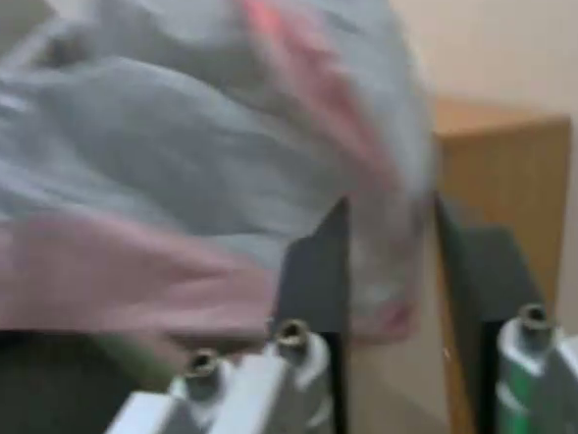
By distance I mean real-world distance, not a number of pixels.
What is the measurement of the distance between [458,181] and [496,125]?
0.267ft

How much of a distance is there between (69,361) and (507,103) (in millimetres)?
668

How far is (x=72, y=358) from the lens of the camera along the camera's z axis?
2.310 feet

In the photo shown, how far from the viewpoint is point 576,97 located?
57.6cm

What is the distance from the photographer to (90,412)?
2.405 feet

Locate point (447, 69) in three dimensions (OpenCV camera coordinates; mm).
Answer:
(250, -174, 719)

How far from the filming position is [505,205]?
1.577 ft

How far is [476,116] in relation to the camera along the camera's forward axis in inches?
20.06

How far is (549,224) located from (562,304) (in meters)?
0.111

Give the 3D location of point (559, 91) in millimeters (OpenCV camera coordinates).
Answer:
(363, -126, 592)

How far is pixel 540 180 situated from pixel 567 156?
89mm

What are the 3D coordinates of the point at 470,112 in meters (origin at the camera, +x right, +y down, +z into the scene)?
(0.220, -0.095, 0.551)

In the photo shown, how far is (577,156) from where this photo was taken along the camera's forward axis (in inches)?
23.00

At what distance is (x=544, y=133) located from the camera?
1.706 feet

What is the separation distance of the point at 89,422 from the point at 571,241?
0.702m

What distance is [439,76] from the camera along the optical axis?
0.734 meters

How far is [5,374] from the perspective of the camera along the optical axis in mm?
659
